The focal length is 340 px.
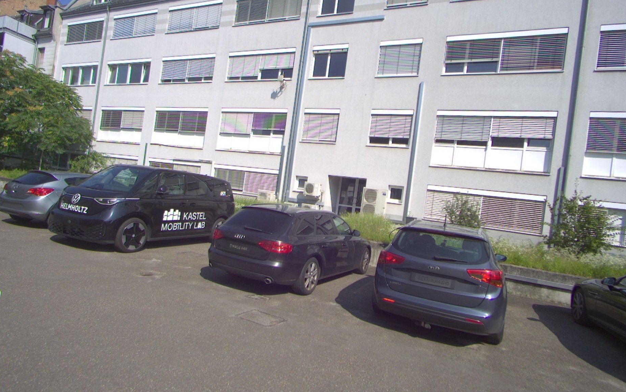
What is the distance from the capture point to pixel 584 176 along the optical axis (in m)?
12.0

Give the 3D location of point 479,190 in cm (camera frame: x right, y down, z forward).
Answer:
(666, -19, 1340)

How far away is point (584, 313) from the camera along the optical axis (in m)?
5.83

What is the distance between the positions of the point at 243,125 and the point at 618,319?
16874 millimetres

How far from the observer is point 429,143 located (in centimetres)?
1432

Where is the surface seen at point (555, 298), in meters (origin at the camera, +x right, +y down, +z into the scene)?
(5.60, 2.28, 7.64)

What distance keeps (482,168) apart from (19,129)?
901 inches

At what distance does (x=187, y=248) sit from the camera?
337 inches

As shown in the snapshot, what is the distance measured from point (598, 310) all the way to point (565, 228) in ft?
20.4

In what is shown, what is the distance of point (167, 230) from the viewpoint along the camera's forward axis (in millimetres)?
8050

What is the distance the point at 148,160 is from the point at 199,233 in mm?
14404

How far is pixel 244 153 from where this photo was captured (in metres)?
18.2

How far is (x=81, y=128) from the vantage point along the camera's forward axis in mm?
20768

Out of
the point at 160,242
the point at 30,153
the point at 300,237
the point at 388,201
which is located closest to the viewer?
the point at 300,237

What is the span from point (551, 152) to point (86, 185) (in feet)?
49.2

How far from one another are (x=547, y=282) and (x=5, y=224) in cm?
1335

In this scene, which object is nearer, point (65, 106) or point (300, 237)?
point (300, 237)

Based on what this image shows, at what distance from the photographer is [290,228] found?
537 cm

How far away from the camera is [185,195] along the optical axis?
860 cm

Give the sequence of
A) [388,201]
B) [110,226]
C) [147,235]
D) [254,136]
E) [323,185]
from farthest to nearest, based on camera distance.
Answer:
1. [254,136]
2. [323,185]
3. [388,201]
4. [147,235]
5. [110,226]

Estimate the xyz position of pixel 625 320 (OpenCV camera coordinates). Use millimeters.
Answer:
(4227, 1623, 4466)

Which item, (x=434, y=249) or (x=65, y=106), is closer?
(x=434, y=249)
